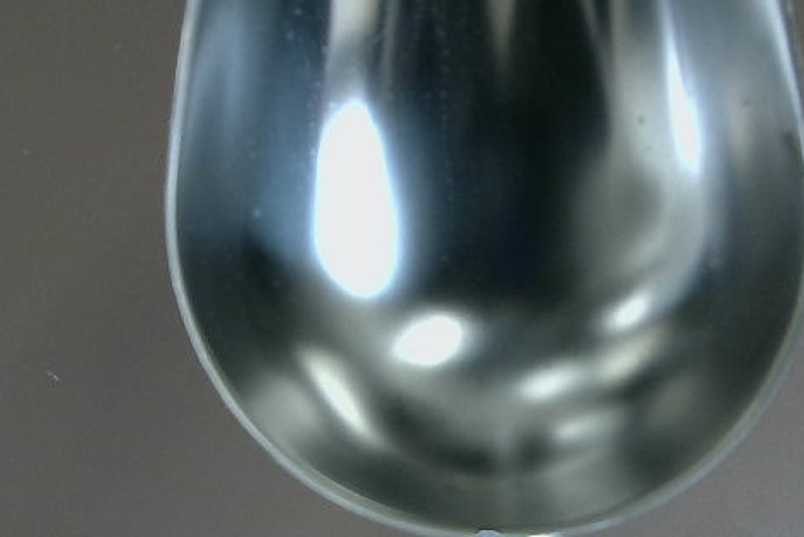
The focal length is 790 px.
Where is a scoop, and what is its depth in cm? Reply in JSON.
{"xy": [491, 166], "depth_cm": 15.6}
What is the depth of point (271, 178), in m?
0.148
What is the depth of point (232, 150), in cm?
14.8
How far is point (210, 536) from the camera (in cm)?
33.8
